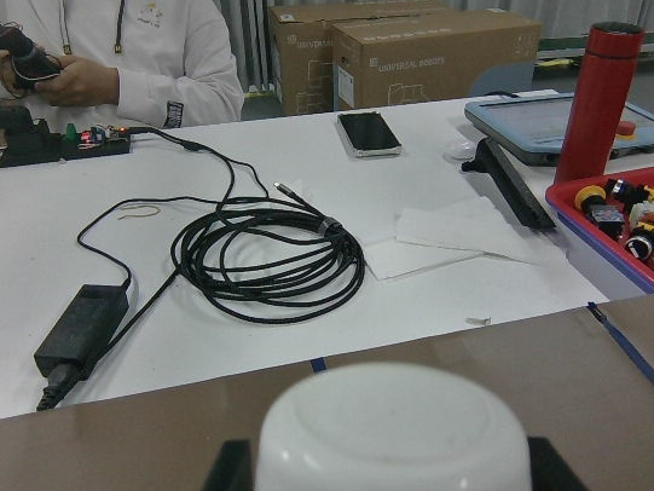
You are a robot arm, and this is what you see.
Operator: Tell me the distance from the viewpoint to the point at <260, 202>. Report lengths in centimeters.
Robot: 78.3
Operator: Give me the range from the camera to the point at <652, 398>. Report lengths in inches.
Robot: 15.6
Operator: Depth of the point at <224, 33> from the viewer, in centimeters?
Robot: 131.1
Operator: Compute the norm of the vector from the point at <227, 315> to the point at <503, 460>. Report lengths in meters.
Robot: 0.495
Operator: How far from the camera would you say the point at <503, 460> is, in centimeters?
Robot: 12.4
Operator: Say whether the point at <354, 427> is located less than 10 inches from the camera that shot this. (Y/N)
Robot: Y
